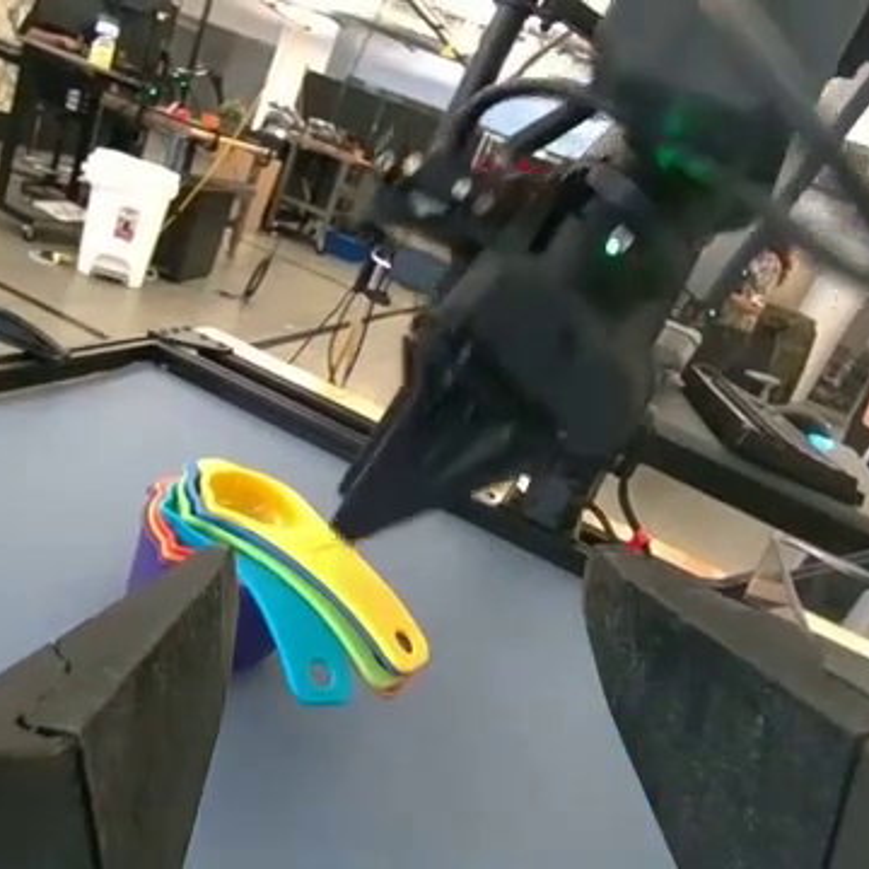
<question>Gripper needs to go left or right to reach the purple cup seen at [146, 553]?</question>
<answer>Left, as far as I can tell.</answer>
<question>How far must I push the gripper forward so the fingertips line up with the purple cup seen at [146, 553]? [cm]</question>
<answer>Roughly 21.4 centimeters ahead of the tips.</answer>
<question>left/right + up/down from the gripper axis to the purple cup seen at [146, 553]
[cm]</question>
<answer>It's 9.9 centimeters to the left and 11.1 centimeters down.</answer>
